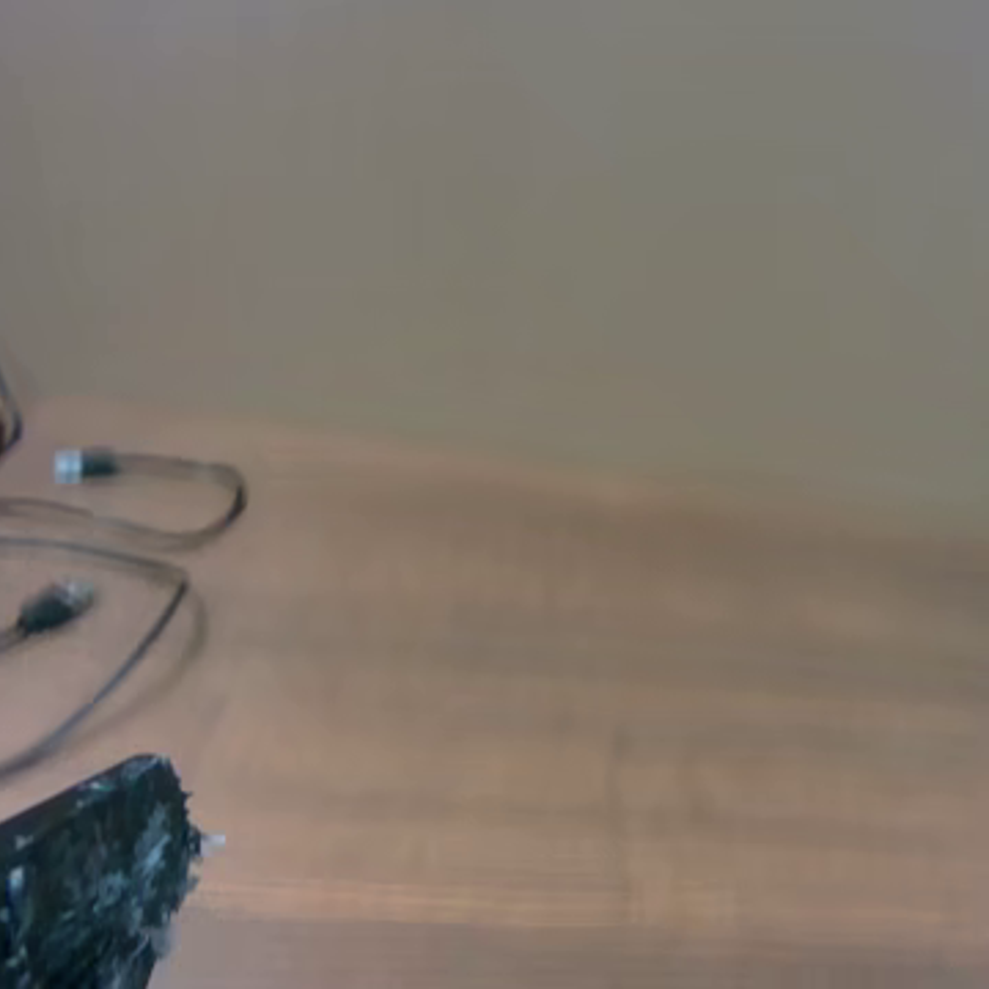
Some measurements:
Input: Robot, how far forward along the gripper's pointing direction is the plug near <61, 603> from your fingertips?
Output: 26.4 cm
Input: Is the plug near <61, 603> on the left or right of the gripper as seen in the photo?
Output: Left
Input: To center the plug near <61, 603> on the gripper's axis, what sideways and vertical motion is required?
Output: Left 25.2 cm, down 14.5 cm
